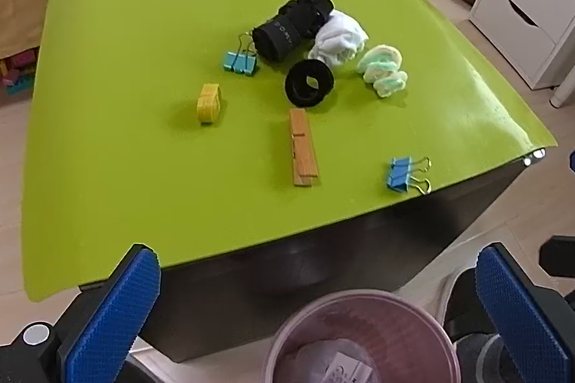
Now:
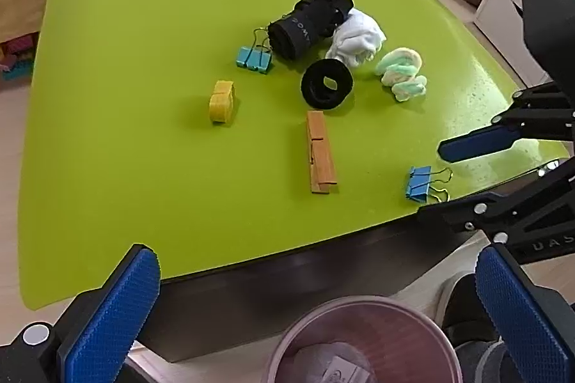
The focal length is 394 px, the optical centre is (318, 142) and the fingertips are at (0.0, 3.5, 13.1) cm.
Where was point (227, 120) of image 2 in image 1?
[214, 120]
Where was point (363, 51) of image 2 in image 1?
[343, 50]
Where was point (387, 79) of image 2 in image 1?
[369, 76]
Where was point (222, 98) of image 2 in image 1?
[209, 99]
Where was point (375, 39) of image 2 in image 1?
[355, 39]
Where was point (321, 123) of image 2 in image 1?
[303, 119]
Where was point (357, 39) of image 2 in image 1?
[336, 39]
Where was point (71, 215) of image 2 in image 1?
[71, 213]
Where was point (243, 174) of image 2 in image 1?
[229, 170]
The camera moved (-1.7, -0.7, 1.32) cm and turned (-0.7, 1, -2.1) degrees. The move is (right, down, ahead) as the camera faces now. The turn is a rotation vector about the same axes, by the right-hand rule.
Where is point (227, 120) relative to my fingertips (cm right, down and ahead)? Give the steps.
In image 1: (214, 120)
Lens distortion: small
Corrected for the turn = (214, 120) rotated by (0.7, -1, 2.1) degrees = (207, 111)
Parallax in x = 207 − 227 = -20 px
Pixels from centre = 207 − 318 = -111 px
Depth = (focal length × move right − pixels from centre × move ahead) ÷ parallax = (394 × (-1.7) − (-111) × 1.32) ÷ (-20) = (-669.8 − (-146.52)) ÷ (-20) = -523.28 ÷ (-20) = 26.2 cm
Right of the camera ≈ -6.2 cm
Down from the camera ≈ -1.5 cm
From the fingertips = (right, down, depth) − fingertips = (-6.2, -1.5, 26.2) − (0.0, 3.5, 13.1) = (-6.2, -5.0, 13.1) cm
Would closing now pinch that exact spot? no
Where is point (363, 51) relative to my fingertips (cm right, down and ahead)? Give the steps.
In image 1: (343, 50)
Lens distortion: small
Corrected for the turn = (343, 50) rotated by (0.7, -1, 2.1) degrees = (340, 46)
Parallax in x = 340 − 363 = -23 px
Pixels from centre = 340 − 318 = 22 px
Depth = (focal length × move right − pixels from centre × move ahead) ÷ parallax = (394 × (-1.7) − 22 × 1.32) ÷ (-23) = (-669.8 − 29.04) ÷ (-23) = -698.84 ÷ (-23) = 30.4 cm
Right of the camera ≈ 3.6 cm
Down from the camera ≈ -7.2 cm
From the fingertips = (right, down, depth) − fingertips = (3.6, -7.2, 30.4) − (0.0, 3.5, 13.1) = (3.6, -10.7, 17.3) cm
Would closing now pinch that exact spot? no
